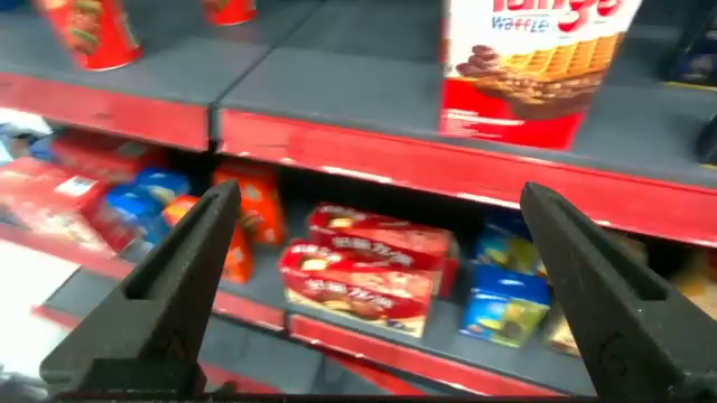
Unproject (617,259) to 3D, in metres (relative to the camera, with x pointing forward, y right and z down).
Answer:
(0.087, 0.063, 0.014)

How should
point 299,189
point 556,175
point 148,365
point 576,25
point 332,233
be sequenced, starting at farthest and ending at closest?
point 299,189 > point 332,233 > point 556,175 > point 576,25 > point 148,365

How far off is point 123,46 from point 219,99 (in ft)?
0.462

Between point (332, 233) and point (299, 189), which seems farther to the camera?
point (299, 189)

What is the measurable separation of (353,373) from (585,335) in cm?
87.0

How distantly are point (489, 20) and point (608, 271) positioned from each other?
0.188 metres

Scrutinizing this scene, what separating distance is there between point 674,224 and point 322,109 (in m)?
0.290

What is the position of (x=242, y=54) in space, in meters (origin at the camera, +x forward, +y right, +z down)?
(0.402, -0.126, -0.164)

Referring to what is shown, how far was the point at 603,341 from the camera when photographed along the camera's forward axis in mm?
83

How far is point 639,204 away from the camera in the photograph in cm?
27.4

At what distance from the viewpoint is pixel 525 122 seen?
0.874ft

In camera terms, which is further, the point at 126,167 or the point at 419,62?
the point at 126,167

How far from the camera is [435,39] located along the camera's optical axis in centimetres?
41.7

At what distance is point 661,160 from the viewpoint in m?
0.271

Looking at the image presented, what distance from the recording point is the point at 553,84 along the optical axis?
0.243 m

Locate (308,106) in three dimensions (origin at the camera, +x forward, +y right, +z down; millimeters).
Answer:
(321, -42, -84)

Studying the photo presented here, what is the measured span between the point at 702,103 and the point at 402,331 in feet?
1.573

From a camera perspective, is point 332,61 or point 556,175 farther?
point 332,61

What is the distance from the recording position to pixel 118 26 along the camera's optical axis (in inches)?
14.59

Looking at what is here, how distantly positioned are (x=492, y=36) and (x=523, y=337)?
517 millimetres

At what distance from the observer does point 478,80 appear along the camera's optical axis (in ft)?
0.819

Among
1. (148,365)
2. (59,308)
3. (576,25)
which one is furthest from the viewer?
(59,308)

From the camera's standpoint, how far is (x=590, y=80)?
239 mm
